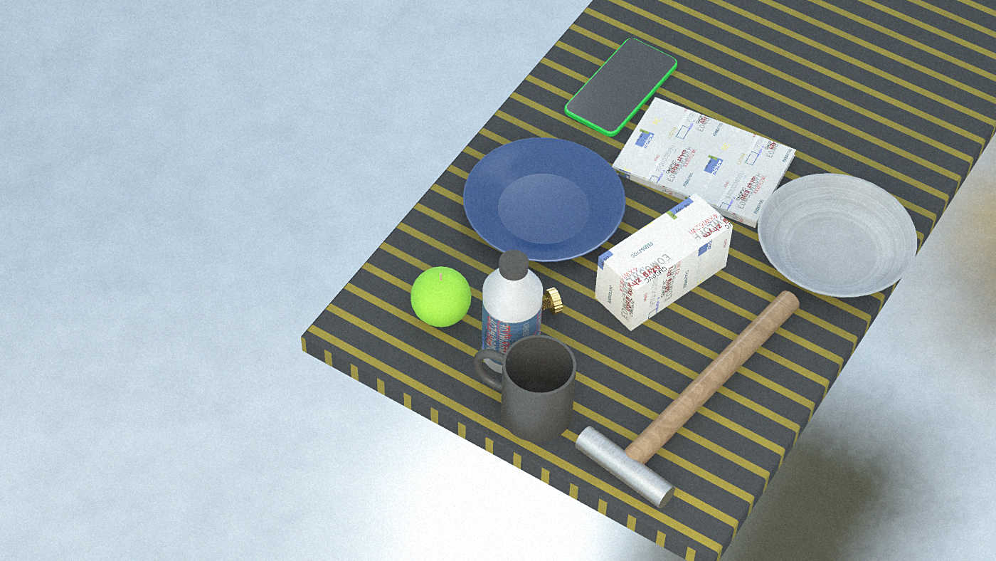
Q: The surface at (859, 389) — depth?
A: It's roughly 10.2ft from the lens.
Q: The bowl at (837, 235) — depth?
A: It's roughly 7.3ft from the lens.
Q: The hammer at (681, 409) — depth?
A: It's roughly 6.7ft from the lens.
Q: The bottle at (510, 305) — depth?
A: It's roughly 6.6ft from the lens.
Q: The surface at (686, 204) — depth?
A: It's roughly 7.1ft from the lens.
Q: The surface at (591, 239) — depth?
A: It's roughly 7.2ft from the lens.
